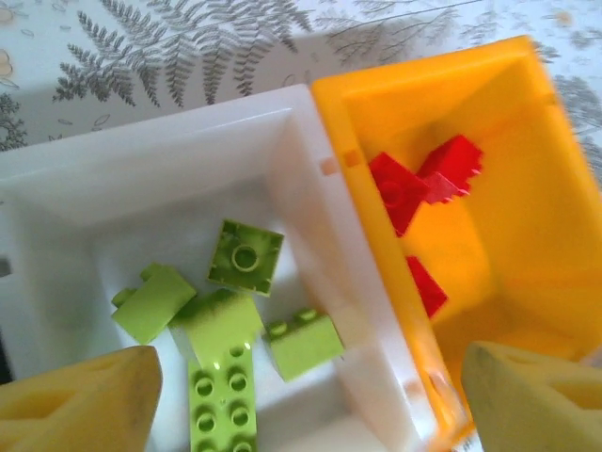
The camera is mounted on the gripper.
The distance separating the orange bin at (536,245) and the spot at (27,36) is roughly 30.1 centimeters.
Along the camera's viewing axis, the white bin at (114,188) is 14.6 centimeters out.
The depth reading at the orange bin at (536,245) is 20.2 centimeters.
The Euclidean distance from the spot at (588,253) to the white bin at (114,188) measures 21.9 centimeters.
